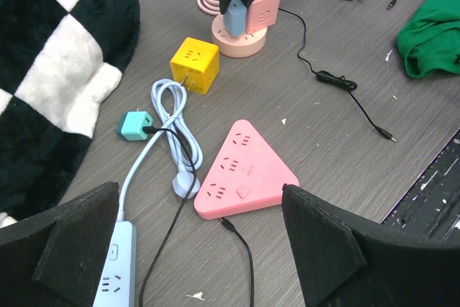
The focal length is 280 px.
Query: Pretend the robot grabs the pink triangular power strip and brings it to the teal adapter. Does the gripper carry it left or right in the frame? Format: JSON
Result: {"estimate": "left"}
Query: Is the yellow cube socket inside the sphere of radius 0.2m centered on the gripper fingertips? Format: JSON
Result: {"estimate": false}
Query: Does the pink triangular power strip need to move down or up in the image so that it reaches the yellow cube socket? Format: JSON
Result: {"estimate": "up"}
